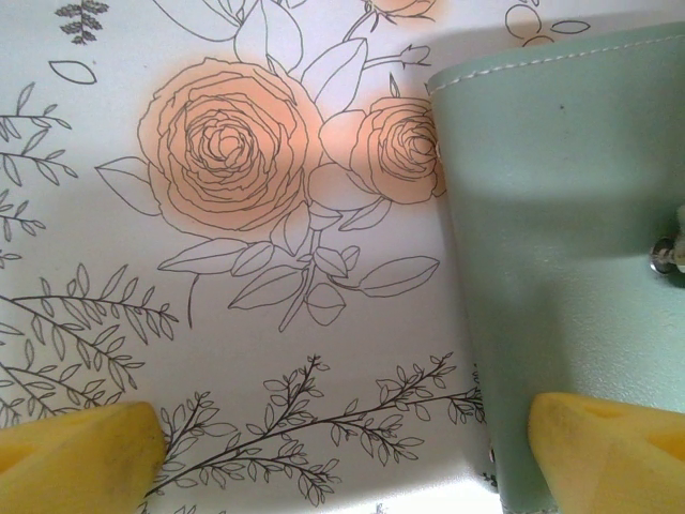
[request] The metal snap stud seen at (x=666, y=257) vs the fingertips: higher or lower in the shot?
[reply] higher
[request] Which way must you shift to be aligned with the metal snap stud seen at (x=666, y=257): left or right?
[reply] right
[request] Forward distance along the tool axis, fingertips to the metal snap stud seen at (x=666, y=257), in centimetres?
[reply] 1.1 cm
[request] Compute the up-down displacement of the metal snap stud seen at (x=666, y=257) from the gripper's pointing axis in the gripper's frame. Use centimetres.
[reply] 3.3 cm up
